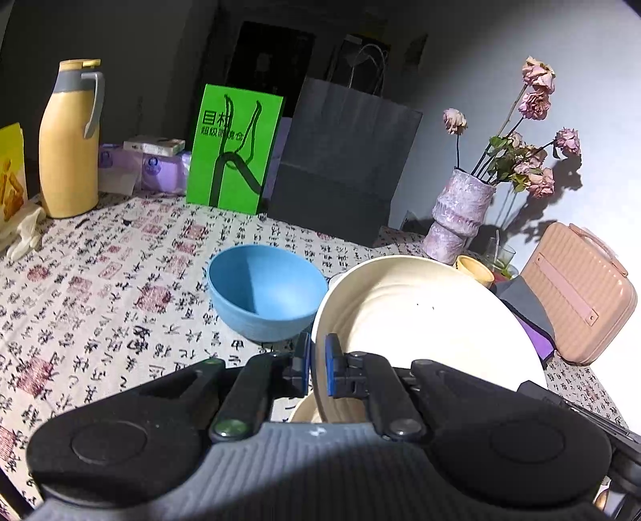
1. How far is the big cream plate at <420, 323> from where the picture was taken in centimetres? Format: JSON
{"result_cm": 22.2}
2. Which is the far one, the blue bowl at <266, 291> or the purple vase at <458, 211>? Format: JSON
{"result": "purple vase"}
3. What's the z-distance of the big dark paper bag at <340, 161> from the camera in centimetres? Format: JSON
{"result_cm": 60.7}
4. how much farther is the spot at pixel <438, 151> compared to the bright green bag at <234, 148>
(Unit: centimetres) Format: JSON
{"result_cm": 94.8}
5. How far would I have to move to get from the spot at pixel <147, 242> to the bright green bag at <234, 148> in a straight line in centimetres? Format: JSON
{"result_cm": 27.4}
